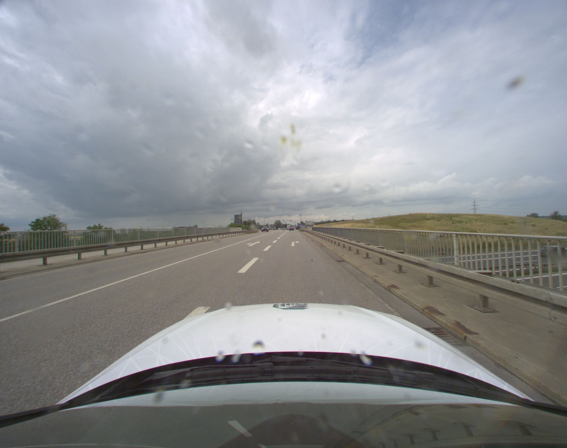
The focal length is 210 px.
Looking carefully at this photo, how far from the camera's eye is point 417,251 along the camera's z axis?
6.78 meters

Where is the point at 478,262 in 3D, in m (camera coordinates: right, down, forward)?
(4.06, 0.84, 4.50)

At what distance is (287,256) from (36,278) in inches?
345

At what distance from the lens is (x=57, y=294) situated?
16.3 feet

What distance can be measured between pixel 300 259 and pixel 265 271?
2.87 metres

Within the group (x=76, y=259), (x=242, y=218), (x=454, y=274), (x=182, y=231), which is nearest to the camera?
(x=454, y=274)

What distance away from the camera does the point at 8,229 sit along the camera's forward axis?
3588 centimetres

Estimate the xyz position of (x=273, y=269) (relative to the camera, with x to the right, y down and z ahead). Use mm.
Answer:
(-466, 1610, 7353)

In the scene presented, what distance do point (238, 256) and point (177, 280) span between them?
482 cm

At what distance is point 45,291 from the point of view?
5130mm

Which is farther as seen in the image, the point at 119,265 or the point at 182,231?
the point at 182,231

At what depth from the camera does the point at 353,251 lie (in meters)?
11.2

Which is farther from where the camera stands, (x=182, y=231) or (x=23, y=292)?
(x=182, y=231)

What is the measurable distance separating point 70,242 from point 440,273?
55.7 ft

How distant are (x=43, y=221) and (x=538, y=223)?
429 feet

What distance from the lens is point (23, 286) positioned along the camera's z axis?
18.7ft

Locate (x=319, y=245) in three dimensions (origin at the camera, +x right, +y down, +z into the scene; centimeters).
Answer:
(243, 171, 1597)

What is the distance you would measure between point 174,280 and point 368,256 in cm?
714

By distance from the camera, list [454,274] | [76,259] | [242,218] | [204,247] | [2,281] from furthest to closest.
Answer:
[242,218], [204,247], [76,259], [2,281], [454,274]

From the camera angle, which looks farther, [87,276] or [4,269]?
[4,269]

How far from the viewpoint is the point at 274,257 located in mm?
10398

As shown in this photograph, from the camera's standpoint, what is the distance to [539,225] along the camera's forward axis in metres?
70.1

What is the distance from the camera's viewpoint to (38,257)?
309 inches
